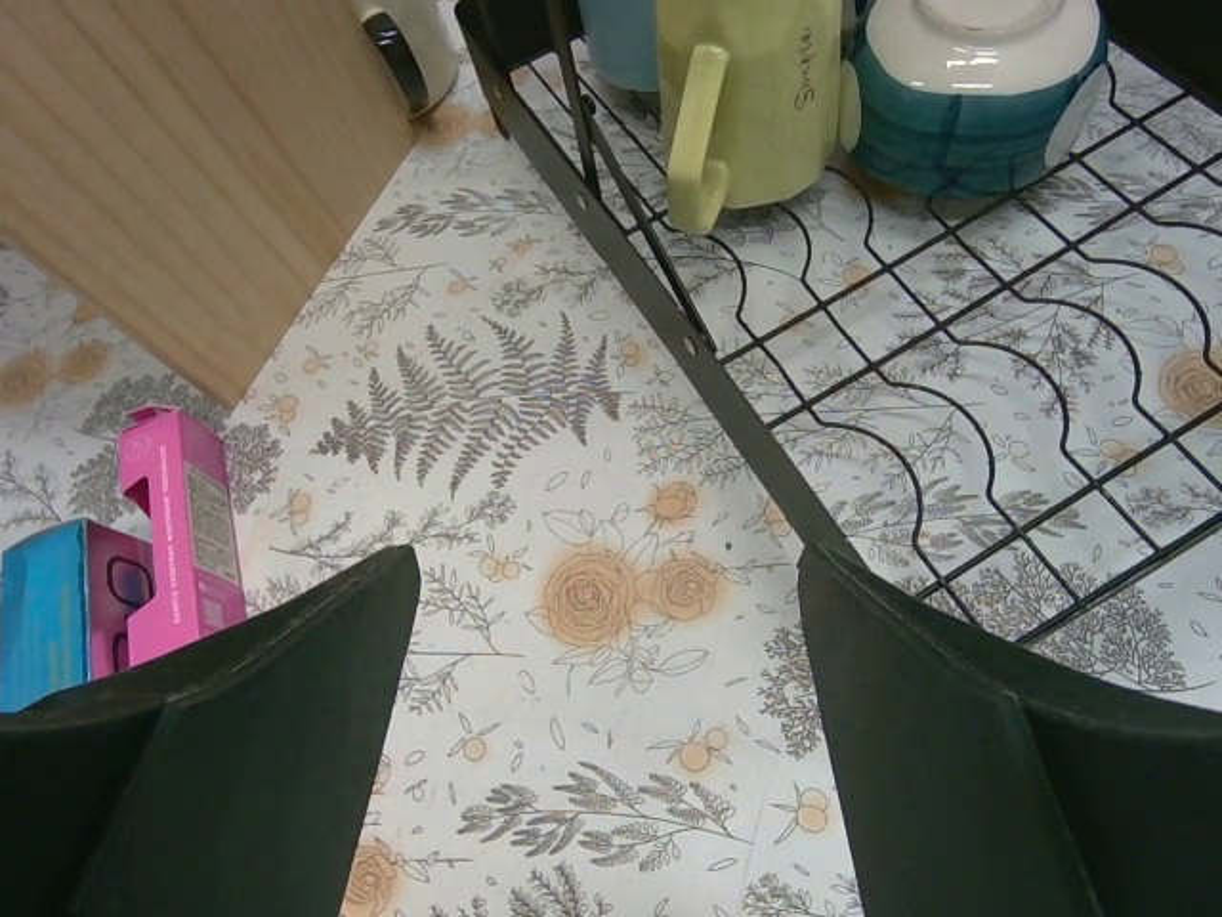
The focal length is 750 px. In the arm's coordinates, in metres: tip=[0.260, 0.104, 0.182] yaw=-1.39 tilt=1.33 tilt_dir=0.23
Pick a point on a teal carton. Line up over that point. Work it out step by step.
Teal carton: at (79, 577)
Where the gripper would land: (683, 696)
Gap right in the picture ≈ -0.248 m
Gap up in the picture ≈ 0.044 m
Picture right, in the arm's axes = (cos(yaw), sin(yaw)) = (cos(-1.39), sin(-1.39)) = (0.180, -0.984)
Picture up, in the arm's axes = (-sin(yaw), cos(yaw)) = (0.984, 0.180)
Move = gap right · picture right + gap up · picture up = -0.248 · (0.180, -0.984) + 0.044 · (0.984, 0.180) = (-0.001, 0.252) m
New position = tip + move = (0.260, 0.104) + (-0.001, 0.252) = (0.259, 0.356) m
Length of the move = √((-0.001)² + 0.252²) = 0.252 m
Already lined up (within 0.02 m)? 0.252 ≥ 0.02, so no
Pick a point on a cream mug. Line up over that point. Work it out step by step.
Cream mug: at (749, 67)
Where the gripper would land: (683, 696)
Gap right in the picture ≈ 0.044 m
Gap up in the picture ≈ 0.224 m
Picture right, in the arm's axes = (cos(yaw), sin(yaw)) = (cos(-1.39), sin(-1.39)) = (0.180, -0.984)
Picture up, in the arm's axes = (-sin(yaw), cos(yaw)) = (0.984, 0.180)
Move = gap right · picture right + gap up · picture up = 0.044 · (0.180, -0.984) + 0.224 · (0.984, 0.180) = (0.228, -0.003) m
New position = tip + move = (0.260, 0.104) + (0.228, -0.003) = (0.488, 0.101) m
Length of the move = √(0.228² + (-0.003)²) = 0.228 m
Already lined up (within 0.02 m)? 0.228 ≥ 0.02, so no
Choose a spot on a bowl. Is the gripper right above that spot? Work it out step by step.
Bowl: at (969, 96)
Where the gripper would land: (683, 696)
Gap right in the picture ≈ 0.132 m
Gap up in the picture ≈ 0.224 m
Picture right, in the arm's axes = (cos(yaw), sin(yaw)) = (cos(-1.39), sin(-1.39)) = (0.180, -0.984)
Picture up, in the arm's axes = (-sin(yaw), cos(yaw)) = (0.984, 0.180)
Move = gap right · picture right + gap up · picture up = 0.132 · (0.180, -0.984) + 0.224 · (0.984, 0.180) = (0.244, -0.090) m
New position = tip + move = (0.260, 0.104) + (0.244, -0.090) = (0.504, 0.014) m
Length of the move = √(0.244² + (-0.090)²) = 0.260 m
Lined up (within 0.02 m)? 0.260 ≥ 0.02, so no
